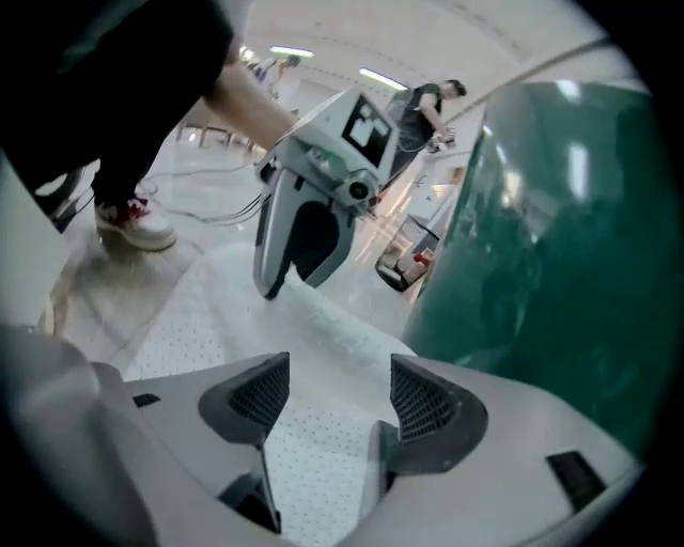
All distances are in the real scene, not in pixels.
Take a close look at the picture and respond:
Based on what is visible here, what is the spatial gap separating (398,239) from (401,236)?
0.02 meters

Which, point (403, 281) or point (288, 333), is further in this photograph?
point (403, 281)

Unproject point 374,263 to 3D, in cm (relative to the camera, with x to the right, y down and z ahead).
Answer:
(16.0, -5.0, 75.0)

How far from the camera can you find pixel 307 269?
0.17m

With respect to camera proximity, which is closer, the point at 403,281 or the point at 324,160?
the point at 324,160

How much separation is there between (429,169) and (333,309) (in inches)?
49.45

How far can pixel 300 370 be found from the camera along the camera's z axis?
0.808 feet

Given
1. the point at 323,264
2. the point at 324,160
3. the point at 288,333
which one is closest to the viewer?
the point at 324,160

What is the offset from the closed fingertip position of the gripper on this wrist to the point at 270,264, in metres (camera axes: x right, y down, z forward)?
(-0.050, -0.061, 0.020)

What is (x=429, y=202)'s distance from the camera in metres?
0.79

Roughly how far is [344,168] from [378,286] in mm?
520

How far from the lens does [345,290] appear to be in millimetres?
493

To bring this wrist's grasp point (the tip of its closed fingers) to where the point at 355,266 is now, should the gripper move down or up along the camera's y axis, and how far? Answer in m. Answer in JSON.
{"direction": "up", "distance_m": 0.082}

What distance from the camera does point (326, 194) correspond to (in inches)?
5.65

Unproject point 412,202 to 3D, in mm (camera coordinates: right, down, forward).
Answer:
(510, -511, 1044)

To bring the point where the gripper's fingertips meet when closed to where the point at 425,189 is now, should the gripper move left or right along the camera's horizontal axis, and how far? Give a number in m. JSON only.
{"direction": "right", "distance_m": 0.557}

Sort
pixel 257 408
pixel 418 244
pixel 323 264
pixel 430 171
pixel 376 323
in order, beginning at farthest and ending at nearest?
pixel 430 171
pixel 418 244
pixel 376 323
pixel 323 264
pixel 257 408

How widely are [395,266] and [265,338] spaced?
1.921 feet

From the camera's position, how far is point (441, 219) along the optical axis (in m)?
0.64

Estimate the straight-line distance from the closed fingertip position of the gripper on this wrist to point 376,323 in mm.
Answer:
374

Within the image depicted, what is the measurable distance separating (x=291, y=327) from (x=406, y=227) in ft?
1.95

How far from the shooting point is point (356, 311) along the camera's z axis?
0.45 metres

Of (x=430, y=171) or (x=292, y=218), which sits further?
(x=430, y=171)

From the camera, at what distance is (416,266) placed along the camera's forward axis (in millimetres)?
614

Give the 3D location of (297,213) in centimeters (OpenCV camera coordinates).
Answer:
(-3.7, -5.3, 13.3)

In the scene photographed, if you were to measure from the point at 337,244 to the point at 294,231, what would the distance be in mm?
49

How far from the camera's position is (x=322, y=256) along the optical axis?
16.8cm
